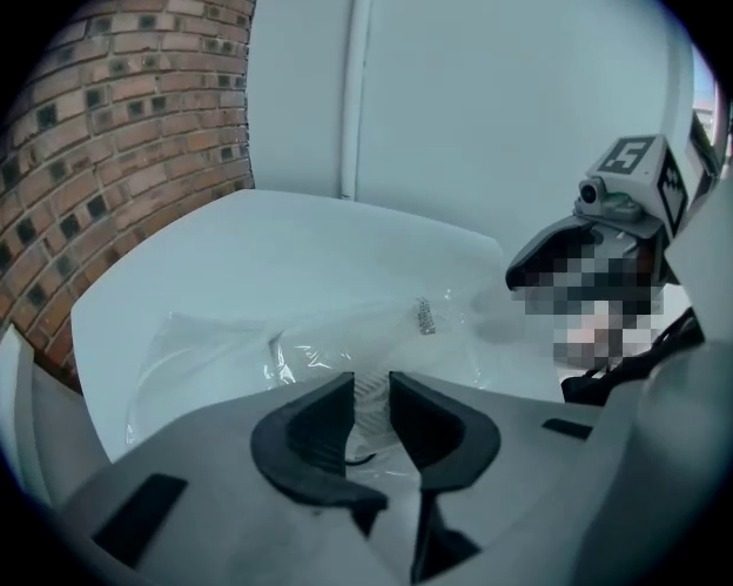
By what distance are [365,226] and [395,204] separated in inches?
8.76

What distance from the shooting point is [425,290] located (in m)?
0.205

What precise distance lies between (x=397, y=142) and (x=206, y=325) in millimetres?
525

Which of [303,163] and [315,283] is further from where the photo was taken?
[303,163]

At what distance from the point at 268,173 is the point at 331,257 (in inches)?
21.63

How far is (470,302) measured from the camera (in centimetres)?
19.7

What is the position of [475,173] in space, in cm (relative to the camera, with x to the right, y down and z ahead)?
(27.0, -29.9, 34.8)

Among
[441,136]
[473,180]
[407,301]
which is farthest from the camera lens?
[473,180]

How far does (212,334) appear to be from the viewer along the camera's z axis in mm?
136

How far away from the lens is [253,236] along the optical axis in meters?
0.263

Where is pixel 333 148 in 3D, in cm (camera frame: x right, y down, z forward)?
(-9.5, -40.2, 40.7)

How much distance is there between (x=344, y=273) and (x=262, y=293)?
9.8 centimetres

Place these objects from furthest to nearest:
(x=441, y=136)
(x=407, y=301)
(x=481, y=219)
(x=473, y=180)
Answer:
(x=481, y=219) > (x=473, y=180) > (x=441, y=136) > (x=407, y=301)

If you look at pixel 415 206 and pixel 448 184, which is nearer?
pixel 448 184

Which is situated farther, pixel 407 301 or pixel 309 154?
pixel 309 154

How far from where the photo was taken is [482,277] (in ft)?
0.781

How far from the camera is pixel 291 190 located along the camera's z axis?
20.86 inches

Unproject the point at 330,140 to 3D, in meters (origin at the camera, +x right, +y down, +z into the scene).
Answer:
(-0.101, -0.421, 0.393)

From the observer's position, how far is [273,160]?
47.1 centimetres

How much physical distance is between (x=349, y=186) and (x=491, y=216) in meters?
0.407

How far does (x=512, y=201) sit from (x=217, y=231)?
0.681m

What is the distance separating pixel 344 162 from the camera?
1.374 ft

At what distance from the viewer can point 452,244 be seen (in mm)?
302
